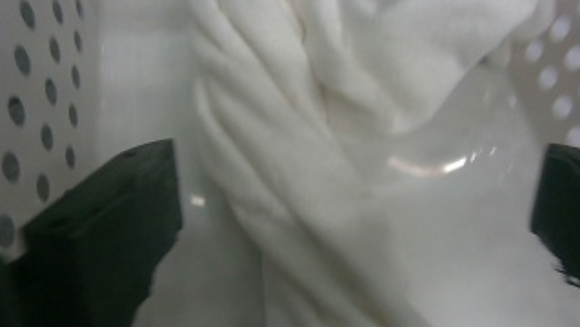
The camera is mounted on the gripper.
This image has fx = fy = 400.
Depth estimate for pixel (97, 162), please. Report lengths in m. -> 0.154 metres
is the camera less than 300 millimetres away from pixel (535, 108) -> yep
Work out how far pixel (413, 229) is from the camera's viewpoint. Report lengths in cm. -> 16.0 centimetres
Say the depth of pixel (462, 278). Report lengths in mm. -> 155 millimetres
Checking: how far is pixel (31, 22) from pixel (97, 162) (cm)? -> 5.6 centimetres
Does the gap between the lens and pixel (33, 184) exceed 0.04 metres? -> yep
